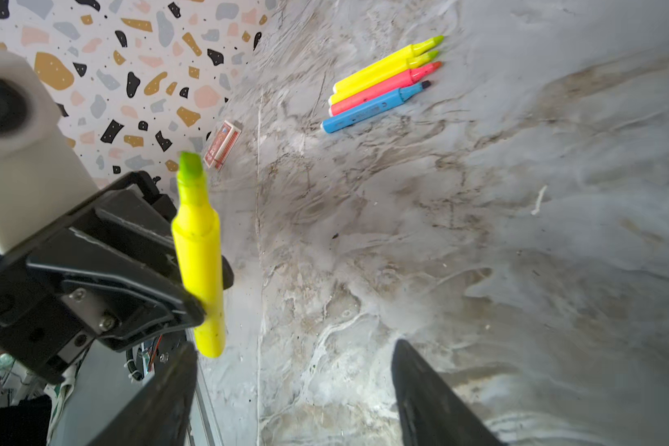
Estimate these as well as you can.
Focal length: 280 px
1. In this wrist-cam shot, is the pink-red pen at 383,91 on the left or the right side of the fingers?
Right.
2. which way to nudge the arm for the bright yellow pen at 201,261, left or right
Left.
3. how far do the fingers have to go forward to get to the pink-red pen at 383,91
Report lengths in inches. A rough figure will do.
Approx. 9 in.
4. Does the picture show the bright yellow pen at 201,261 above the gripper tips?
Yes.
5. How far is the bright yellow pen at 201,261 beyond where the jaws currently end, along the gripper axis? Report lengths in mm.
Approx. 14 mm.
